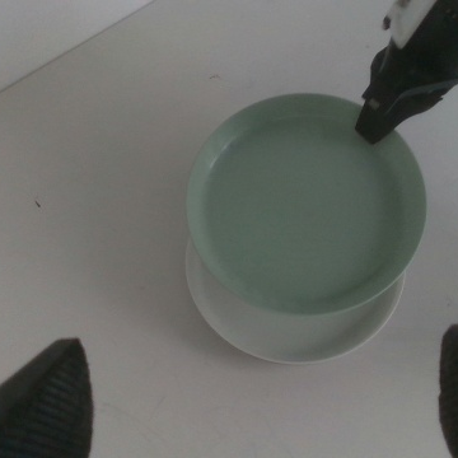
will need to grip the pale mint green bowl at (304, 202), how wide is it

17.8 cm

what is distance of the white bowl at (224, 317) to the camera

48.6 cm

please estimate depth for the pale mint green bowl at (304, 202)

45.7 cm

